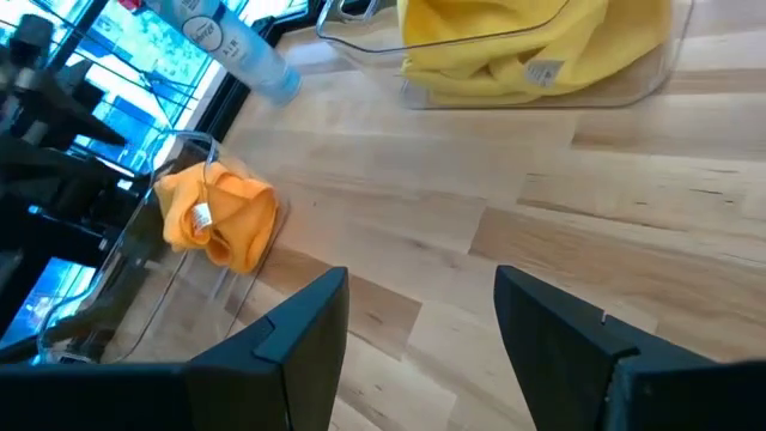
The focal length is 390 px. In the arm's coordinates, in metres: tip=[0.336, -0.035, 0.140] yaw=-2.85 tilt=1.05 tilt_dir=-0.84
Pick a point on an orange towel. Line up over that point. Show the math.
Orange towel: at (222, 216)
Spot straight below the gripper: (573, 363)
Offset right in the image ~ -0.260 m
Offset up in the image ~ 0.147 m
Image right, in the arm's axes = (cos(yaw), sin(yaw)) = (cos(-2.85), sin(-2.85)) = (-0.958, -0.287)
Image up, in the arm's axes = (-sin(yaw), cos(yaw)) = (0.287, -0.958)
Move = offset right * image right + offset up * image up = -0.260 * (-0.958, -0.287) + 0.147 * (0.287, -0.958) = (0.291, -0.066) m
New position = tip + move = (0.336, -0.035) + (0.291, -0.066) = (0.627, -0.101) m
Length of the move = sqrt(0.291**2 + (-0.066)**2) = 0.298 m
Lined up before moving (within 0.02 m)? 0.298 >= 0.02, so no
